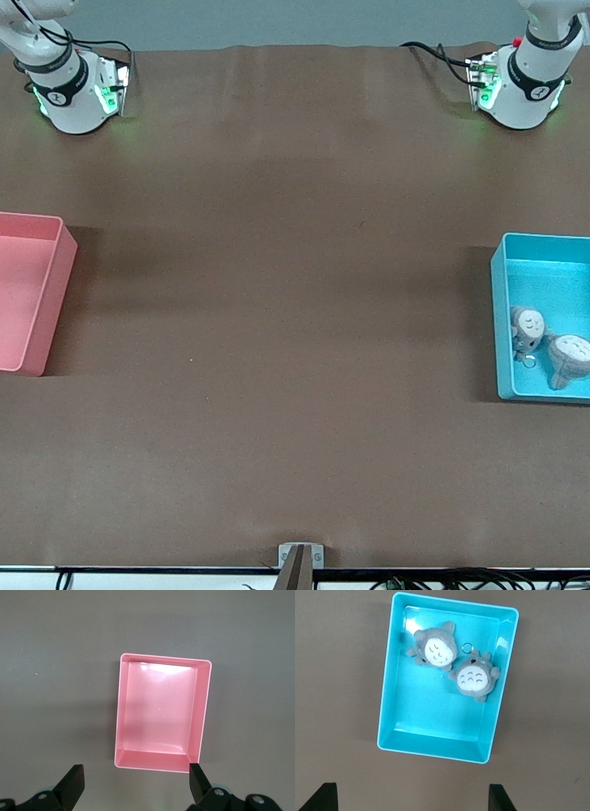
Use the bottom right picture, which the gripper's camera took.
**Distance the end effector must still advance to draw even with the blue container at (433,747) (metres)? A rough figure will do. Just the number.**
0.42

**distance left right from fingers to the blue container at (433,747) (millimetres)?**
right 21

